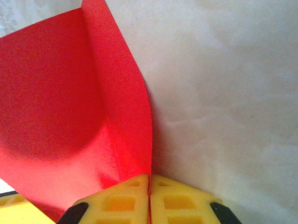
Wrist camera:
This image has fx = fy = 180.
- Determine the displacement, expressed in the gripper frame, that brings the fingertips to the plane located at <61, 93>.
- Should be 49 mm to the left, 38 mm up and 28 mm forward.
